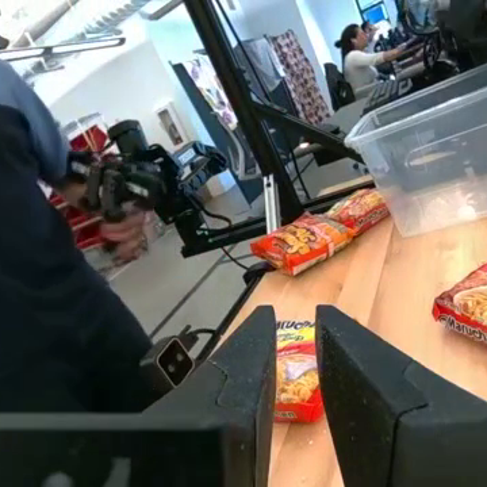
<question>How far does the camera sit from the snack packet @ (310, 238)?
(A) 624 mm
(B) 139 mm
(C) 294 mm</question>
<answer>A</answer>
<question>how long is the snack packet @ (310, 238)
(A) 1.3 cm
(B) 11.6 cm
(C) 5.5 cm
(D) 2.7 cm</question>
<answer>B</answer>
